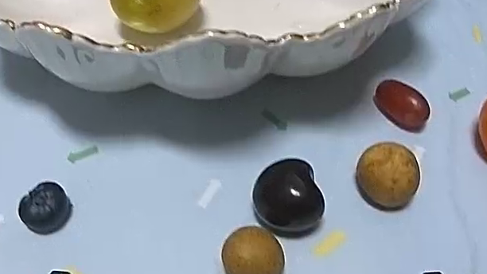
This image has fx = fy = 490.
**Question:** Report the depth value at the dark fruit seen at column 288, row 201. (Unit: cm)
**Answer:** approx. 18.1 centimeters

**Question:** What width must the gripper clear to close on the dark fruit seen at column 288, row 201 (cm)?
**Answer:** approx. 2.6 centimeters

